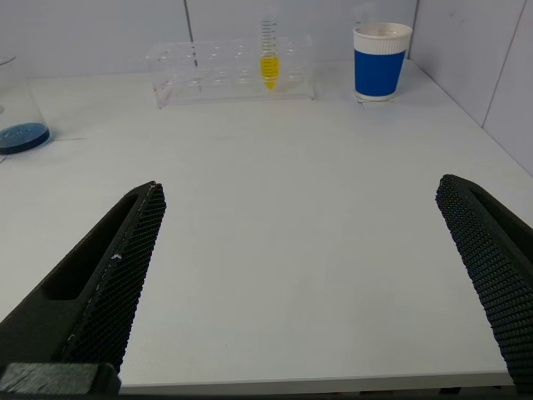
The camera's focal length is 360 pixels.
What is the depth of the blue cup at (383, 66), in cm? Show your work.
Physical size ~ 10.7 cm
Endpoints: (383, 23), (383, 100)
Size in the image = 100 - 23 = 77 px
Distance = focal length * physical size / size in the image = 360 * 10.7 / 77 = 50.0 cm
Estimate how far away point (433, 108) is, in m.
0.491
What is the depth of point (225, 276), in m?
0.277
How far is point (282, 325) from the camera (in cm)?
24.1
